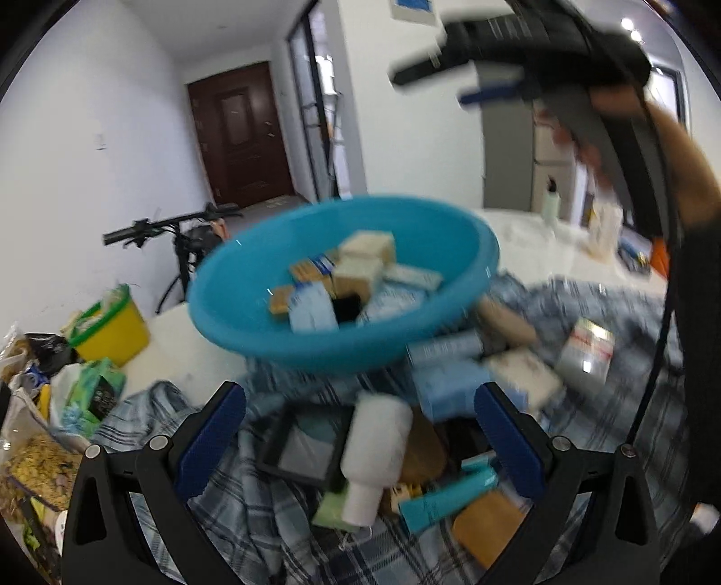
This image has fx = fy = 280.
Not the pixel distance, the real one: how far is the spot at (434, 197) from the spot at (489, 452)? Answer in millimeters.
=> It comes to 1811 millimeters.
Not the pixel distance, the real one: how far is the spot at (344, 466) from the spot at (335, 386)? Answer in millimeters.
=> It comes to 106 millimeters.
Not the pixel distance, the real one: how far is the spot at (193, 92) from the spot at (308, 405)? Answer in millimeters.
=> It comes to 4281 millimeters.
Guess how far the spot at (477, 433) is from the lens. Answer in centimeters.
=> Roughly 17.1 centimeters.
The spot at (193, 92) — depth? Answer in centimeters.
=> It's about 240.1 centimeters away.
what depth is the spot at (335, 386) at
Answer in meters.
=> Approximately 0.255 meters.
